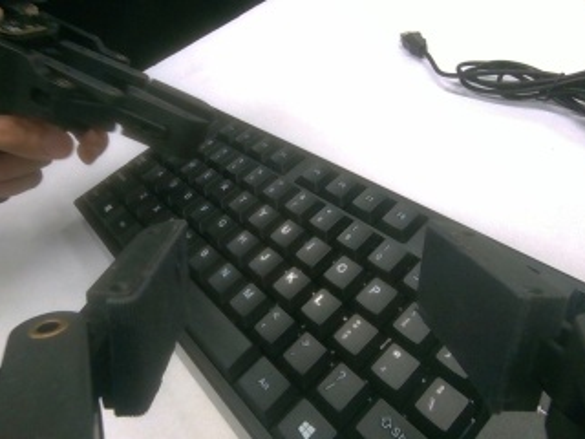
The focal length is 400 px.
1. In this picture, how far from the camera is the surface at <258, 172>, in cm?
About 23.8 centimetres.
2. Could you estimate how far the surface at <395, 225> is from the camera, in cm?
About 19.0 centimetres.
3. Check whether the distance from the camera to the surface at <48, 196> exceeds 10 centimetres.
Yes.
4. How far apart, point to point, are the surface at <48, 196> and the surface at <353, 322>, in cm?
About 27.2 centimetres.
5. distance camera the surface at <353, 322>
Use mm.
About 162 millimetres.
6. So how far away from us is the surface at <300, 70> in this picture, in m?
About 0.363 metres.
